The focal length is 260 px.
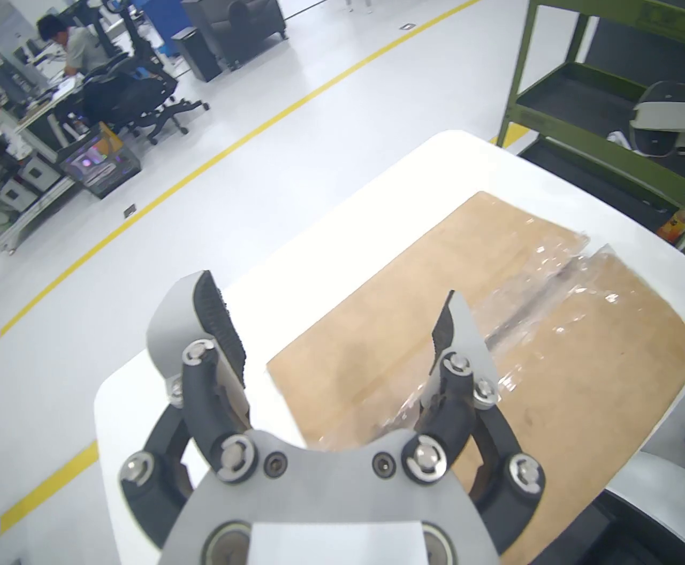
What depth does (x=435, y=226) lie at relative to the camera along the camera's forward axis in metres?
0.280

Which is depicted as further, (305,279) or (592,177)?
(592,177)

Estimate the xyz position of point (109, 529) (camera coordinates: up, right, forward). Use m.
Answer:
(-1.037, -0.943, 0.940)

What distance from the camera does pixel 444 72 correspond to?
1.717 metres

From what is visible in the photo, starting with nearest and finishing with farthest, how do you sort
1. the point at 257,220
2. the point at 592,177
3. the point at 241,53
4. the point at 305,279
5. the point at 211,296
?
the point at 211,296 < the point at 305,279 < the point at 592,177 < the point at 257,220 < the point at 241,53

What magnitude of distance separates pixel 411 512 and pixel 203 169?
91.04 inches

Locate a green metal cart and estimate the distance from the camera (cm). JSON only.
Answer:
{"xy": [583, 102], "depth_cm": 71.9}

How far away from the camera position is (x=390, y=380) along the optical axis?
22.8 cm

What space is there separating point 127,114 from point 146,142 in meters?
0.334

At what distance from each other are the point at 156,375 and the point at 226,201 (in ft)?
4.655

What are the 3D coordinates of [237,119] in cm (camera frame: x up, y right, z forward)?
(142.1, -82.4, 213.6)

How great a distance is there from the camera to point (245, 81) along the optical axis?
8.154 ft

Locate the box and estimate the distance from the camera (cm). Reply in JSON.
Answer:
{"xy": [562, 364], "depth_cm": 19.9}

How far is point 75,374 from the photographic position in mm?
1349

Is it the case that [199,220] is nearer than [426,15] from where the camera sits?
Yes

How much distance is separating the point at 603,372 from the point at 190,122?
3158mm

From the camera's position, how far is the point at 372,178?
4.619 feet

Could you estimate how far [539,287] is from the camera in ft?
0.747

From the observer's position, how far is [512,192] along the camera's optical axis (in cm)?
45.6
